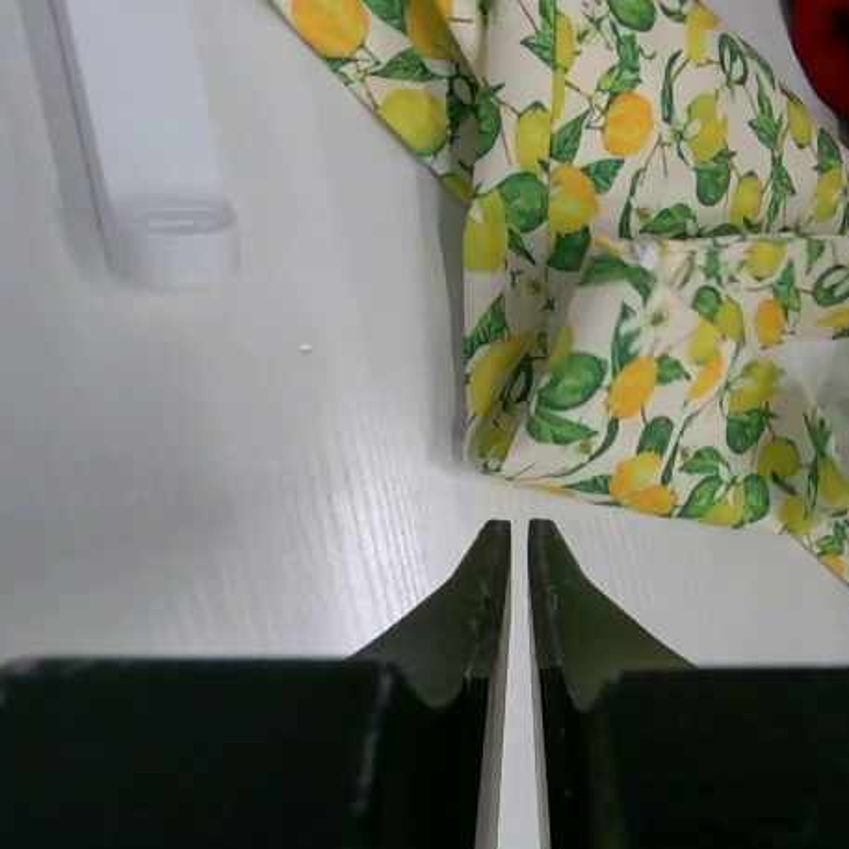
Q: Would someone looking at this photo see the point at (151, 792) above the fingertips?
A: No.
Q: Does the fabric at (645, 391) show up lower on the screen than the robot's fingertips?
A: No.
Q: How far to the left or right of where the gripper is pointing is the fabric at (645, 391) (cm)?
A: Right: 4.1 centimeters.
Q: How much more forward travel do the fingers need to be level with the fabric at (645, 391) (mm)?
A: Around 81 millimeters.
